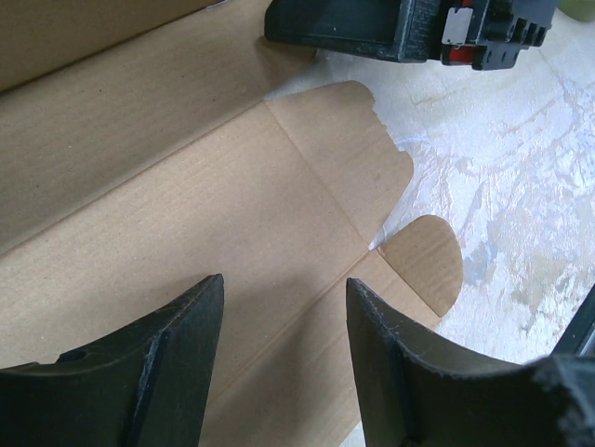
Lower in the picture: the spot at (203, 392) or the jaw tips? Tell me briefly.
The spot at (203, 392) is lower in the picture.

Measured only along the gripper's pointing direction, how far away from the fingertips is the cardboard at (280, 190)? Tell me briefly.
Close to 45 mm.

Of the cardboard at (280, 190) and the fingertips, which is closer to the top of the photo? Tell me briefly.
The cardboard at (280, 190) is closer to the top edge than the fingertips.

